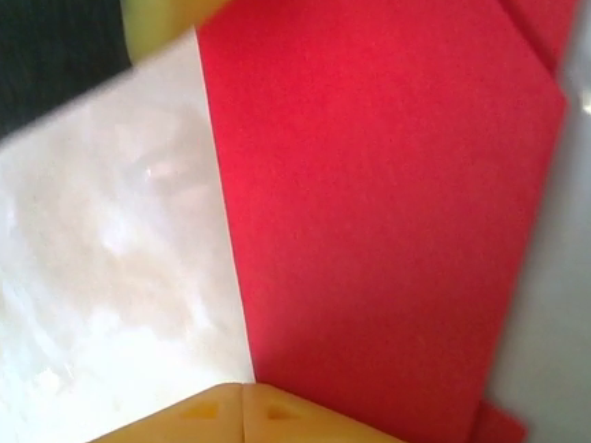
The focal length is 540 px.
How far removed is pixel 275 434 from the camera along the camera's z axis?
7.3 centimetres

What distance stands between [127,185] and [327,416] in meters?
0.058

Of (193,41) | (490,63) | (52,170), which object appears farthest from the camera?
(52,170)

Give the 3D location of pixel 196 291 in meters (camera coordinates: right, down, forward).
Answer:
(-0.018, 0.013, 0.099)

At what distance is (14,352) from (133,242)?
6.6cm

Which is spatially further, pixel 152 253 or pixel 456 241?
pixel 152 253

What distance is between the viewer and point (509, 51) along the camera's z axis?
62mm

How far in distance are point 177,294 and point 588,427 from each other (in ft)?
0.222

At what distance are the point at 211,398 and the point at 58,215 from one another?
63 mm

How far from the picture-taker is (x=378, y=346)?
0.254 ft

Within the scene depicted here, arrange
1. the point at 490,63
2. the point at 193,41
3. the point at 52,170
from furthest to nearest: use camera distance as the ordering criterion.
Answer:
the point at 52,170 > the point at 193,41 > the point at 490,63

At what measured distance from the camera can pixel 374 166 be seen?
0.073m

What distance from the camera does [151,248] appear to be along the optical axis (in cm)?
10.4

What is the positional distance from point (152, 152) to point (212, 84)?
21 mm

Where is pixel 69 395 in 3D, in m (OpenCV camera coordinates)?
(-0.056, 0.043, 0.130)

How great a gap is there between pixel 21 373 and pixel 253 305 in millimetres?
91

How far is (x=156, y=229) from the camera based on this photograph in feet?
0.335

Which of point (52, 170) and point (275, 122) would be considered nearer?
point (275, 122)

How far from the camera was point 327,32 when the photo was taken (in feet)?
0.239

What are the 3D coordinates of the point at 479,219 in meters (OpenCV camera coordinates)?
(0.022, 0.000, 0.067)

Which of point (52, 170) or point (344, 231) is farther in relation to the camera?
point (52, 170)

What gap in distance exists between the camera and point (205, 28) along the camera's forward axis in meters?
0.085

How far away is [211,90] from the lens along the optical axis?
8.6 centimetres
